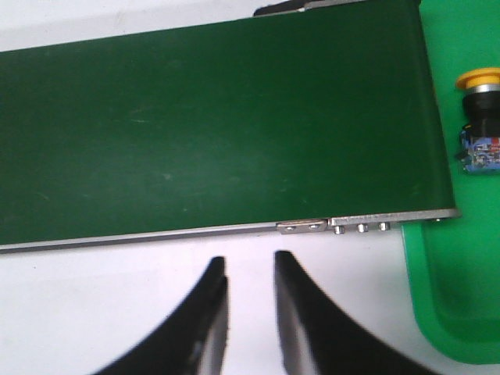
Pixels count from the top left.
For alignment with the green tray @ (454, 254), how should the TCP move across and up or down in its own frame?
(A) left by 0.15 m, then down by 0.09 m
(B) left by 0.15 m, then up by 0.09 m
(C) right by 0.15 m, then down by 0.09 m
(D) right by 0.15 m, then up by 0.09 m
(C)
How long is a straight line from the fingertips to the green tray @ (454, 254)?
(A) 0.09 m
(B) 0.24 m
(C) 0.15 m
(B)
